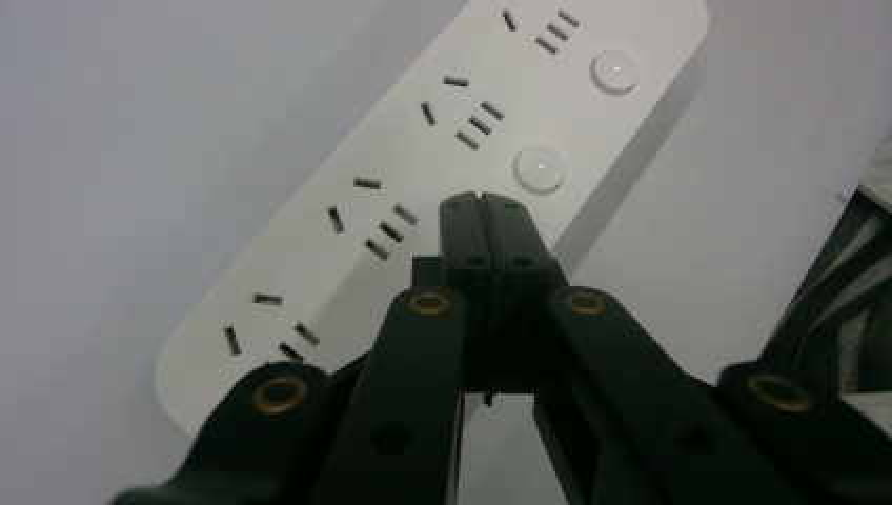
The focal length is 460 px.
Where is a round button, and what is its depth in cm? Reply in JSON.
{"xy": [615, 68], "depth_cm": 14.4}
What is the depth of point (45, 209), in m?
0.154
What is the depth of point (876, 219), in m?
0.182
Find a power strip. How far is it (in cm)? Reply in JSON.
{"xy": [512, 112], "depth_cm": 14.0}
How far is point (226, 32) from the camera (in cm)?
17.2
